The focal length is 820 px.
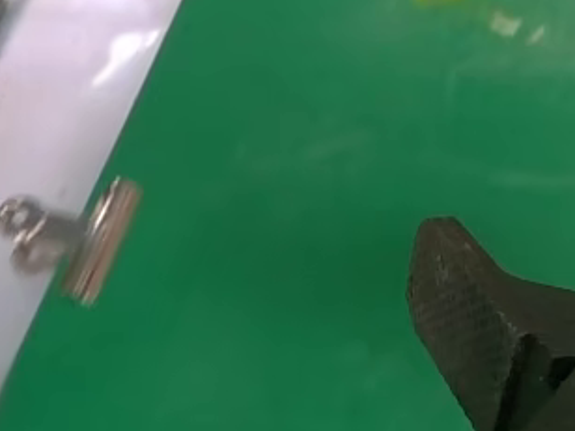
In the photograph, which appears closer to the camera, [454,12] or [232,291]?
[232,291]

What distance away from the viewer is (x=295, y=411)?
0.335 metres

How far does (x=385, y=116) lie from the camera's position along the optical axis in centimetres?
45.4

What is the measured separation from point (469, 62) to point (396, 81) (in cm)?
4.3

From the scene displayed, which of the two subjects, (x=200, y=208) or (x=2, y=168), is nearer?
(x=200, y=208)

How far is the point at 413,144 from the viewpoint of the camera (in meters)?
0.439

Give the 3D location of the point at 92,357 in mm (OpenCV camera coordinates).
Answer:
(-85, 62, 347)

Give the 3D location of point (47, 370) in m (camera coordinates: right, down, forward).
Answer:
(-0.104, 0.068, 0.342)

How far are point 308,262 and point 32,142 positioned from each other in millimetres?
287

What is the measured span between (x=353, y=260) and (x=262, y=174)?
6.9 cm

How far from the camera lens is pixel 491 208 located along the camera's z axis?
41.2 cm

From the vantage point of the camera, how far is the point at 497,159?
434mm

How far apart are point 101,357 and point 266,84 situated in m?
0.196

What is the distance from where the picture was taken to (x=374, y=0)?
52.3 cm

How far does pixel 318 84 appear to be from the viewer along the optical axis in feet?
1.545

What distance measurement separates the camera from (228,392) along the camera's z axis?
33.9 cm

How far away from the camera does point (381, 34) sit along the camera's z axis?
0.502 metres

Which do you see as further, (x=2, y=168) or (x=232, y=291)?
(x=2, y=168)

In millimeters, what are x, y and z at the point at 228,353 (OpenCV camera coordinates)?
(-26, 59, 351)

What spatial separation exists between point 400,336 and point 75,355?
0.138 meters

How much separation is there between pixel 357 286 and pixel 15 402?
6.21 inches
